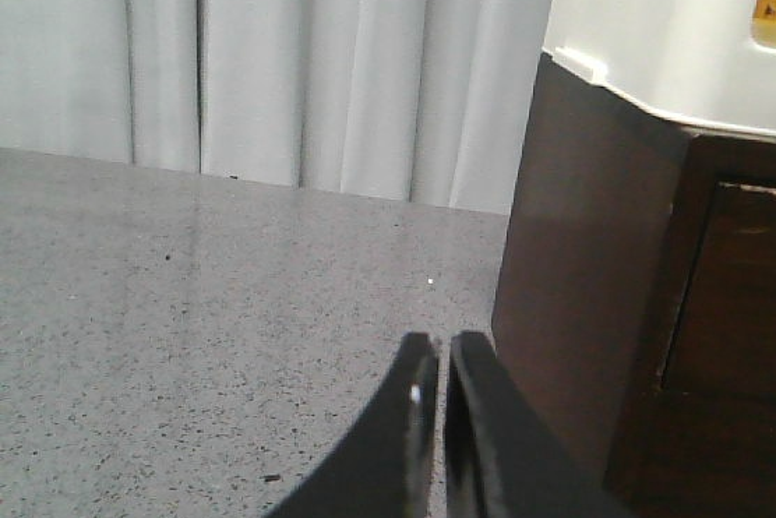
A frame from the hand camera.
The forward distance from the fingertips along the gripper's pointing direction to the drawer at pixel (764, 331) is 10.8 cm.
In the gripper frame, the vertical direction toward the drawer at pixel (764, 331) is down.
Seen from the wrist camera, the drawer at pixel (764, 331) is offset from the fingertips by 11.1 cm right.
